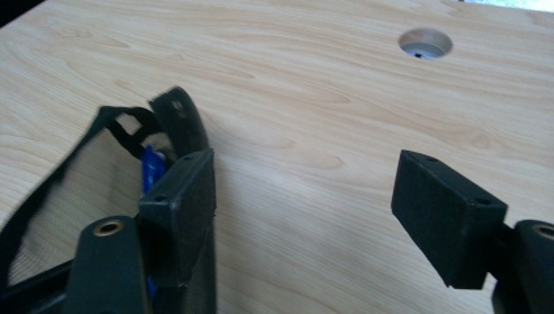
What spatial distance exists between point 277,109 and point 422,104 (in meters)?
0.124

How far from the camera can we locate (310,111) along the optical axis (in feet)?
0.817

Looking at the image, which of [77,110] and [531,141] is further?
[77,110]

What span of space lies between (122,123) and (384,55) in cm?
24.1

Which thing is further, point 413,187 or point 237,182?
point 237,182

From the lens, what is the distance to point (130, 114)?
0.648 feet

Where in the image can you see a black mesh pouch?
(98,157)

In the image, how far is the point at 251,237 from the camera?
0.633 feet

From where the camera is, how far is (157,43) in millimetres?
340

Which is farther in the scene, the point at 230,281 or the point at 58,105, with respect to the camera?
the point at 58,105

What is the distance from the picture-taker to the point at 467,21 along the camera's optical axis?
11.44 inches

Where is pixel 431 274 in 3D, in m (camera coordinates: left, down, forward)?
(-0.092, 0.070, 0.167)

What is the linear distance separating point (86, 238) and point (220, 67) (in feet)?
0.860

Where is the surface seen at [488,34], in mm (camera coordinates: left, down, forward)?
(-207, -119, 276)

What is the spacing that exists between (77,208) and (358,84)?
0.236 meters

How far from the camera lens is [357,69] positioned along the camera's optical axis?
0.891ft

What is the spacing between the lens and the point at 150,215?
0.069m

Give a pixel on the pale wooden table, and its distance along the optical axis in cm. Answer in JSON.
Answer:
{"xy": [294, 85], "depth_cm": 27.0}

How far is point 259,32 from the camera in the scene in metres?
0.327
